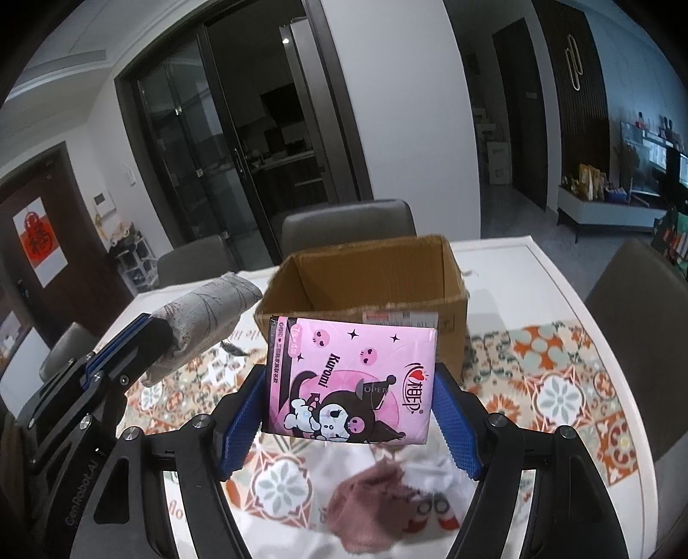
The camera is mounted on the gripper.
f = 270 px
[request] Can you tell if the box located at (374,293) is more than 0.25 m away from the camera? (Y/N)
[reply] Y
[request] Estimate the real-world distance between the patterned tablecloth located at (559,387) and the white cloth located at (434,473). (in metres) Leave out the unit.
[reply] 0.208
[request] How far into the scene is the pink cloth located at (370,503), counting from the camera, in metres? Leave out the unit.
[reply] 0.201
[request] How far would I have to move to get from the pink Kuromi tissue pack located at (353,379) to the spot at pixel (305,189) in a straight line, in metres? Leave out the unit.
[reply] 3.517
[request] Estimate the distance between the camera and the patterned tablecloth located at (559,387). (in metres) Leave out the unit.
[reply] 0.258
[request] depth of the spot at pixel (177,408)
(in metres) Leave out the unit.
[reply] 0.385
[request] Say the depth of the spot at pixel (527,193). (in metres) Leave out the unit.
[reply] 2.393
[request] Please give distance of the pink cloth located at (370,503) from the box located at (374,293). (in metres) Leave out the unit.
[reply] 0.297
